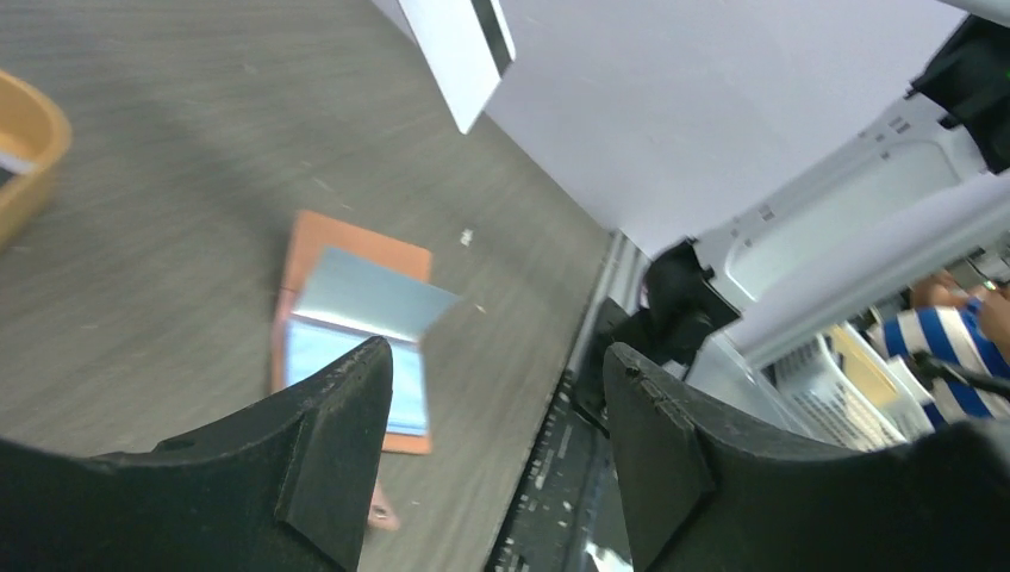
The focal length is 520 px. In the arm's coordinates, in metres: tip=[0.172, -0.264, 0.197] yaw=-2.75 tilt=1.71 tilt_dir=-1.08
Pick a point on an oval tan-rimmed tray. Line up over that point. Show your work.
Oval tan-rimmed tray: pixel (32, 119)
Going straight down, the gripper lands at: (273, 561)
Error right in the image ≈ -0.197 m
Error up in the image ≈ 0.156 m
Image right, in the arm's axes = (cos(yaw), sin(yaw)) = (cos(-2.75), sin(-2.75)) = (-0.924, -0.382)
Image up, in the arm's axes = (-sin(yaw), cos(yaw)) = (0.382, -0.924)
Move = error right × image right + error up × image up = -0.197 × (-0.924, -0.382) + 0.156 × (0.382, -0.924) = (0.242, -0.069) m
Target = tip + move = (0.172, -0.264) + (0.242, -0.069) = (0.414, -0.333) m
Distance to move = √(0.242² + (-0.069)²) = 0.252 m
Lined up before moving (within 0.02 m)? 0.252 ≥ 0.02, so no
